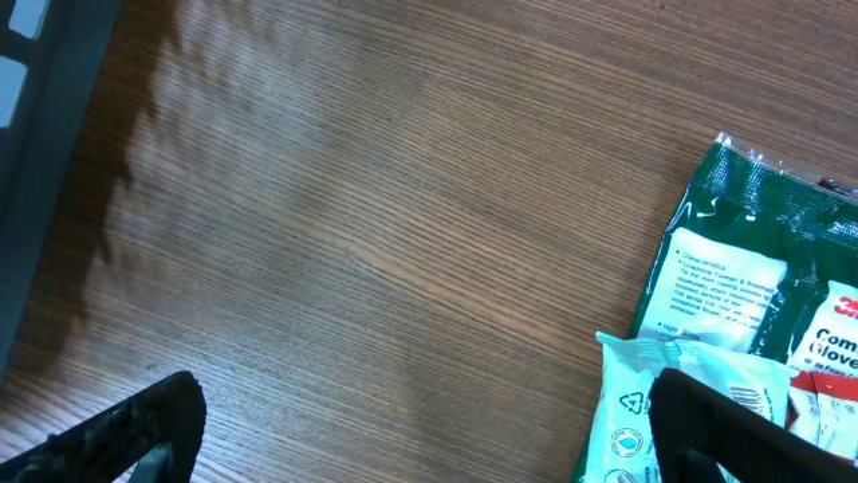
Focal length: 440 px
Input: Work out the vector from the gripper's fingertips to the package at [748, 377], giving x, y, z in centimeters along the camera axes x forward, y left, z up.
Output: (8.9, -13.7, -2.4)
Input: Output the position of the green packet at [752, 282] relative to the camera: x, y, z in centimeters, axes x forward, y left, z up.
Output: (19.9, -14.9, -1.8)
